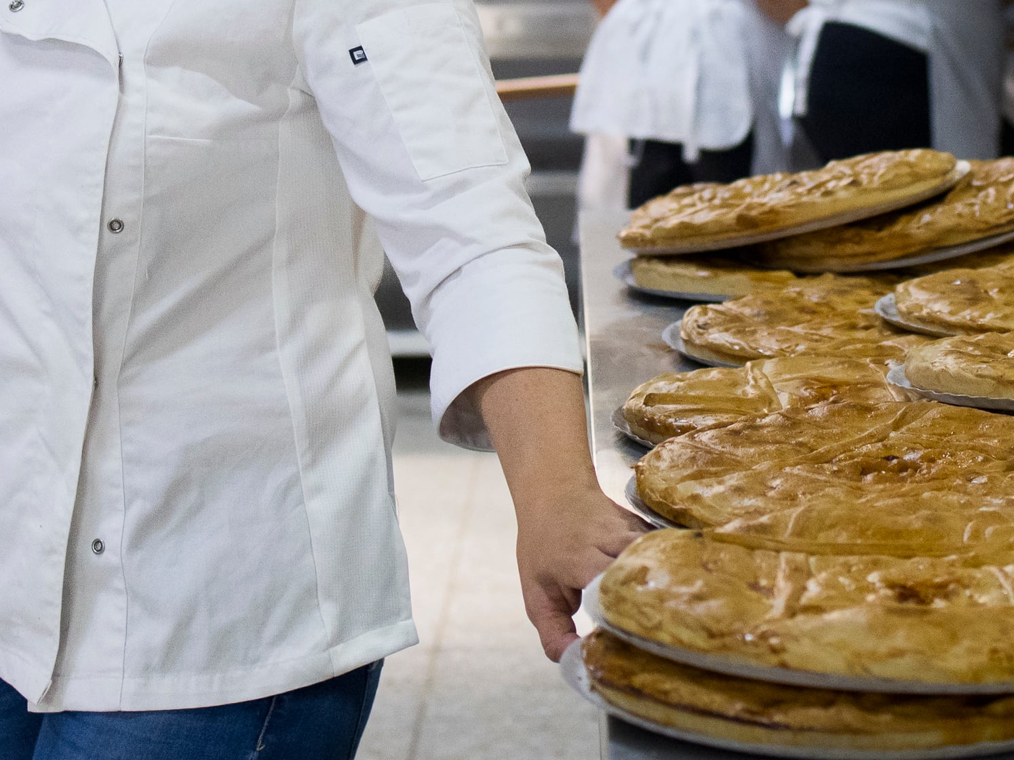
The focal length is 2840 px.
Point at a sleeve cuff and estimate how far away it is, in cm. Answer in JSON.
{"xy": [494, 333], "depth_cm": 188.8}
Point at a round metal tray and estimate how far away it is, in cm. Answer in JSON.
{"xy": [881, 687], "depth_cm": 166.8}
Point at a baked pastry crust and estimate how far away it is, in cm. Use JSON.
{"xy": [895, 608], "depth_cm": 171.1}
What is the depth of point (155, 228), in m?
1.990
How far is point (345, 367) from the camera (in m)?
2.053
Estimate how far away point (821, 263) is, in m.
2.738
